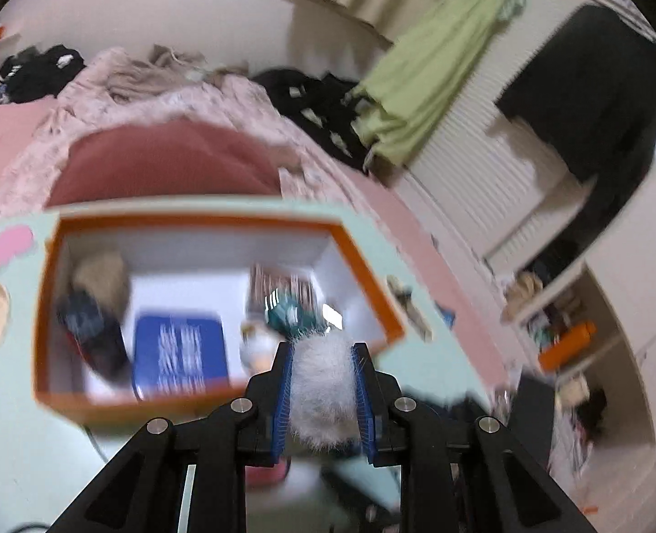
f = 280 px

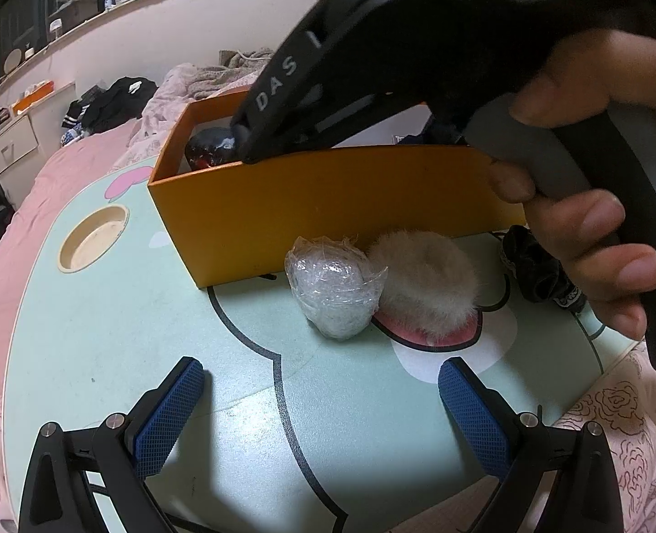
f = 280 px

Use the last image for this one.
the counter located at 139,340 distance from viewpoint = 11.4 cm
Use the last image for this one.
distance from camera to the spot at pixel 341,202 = 12.0 cm
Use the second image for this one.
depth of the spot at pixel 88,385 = 9.3 cm
